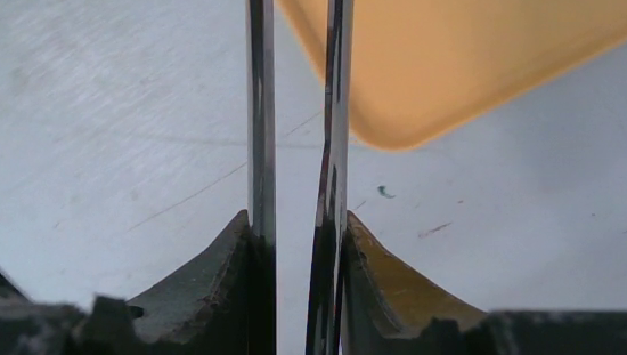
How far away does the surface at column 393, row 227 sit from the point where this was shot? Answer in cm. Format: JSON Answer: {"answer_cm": 33.1}
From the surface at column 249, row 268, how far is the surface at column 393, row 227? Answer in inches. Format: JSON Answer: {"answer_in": 8.7}
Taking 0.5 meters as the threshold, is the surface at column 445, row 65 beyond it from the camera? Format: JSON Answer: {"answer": false}
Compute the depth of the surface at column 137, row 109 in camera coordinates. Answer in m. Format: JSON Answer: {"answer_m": 0.288}
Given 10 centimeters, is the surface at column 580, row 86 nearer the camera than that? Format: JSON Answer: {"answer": false}
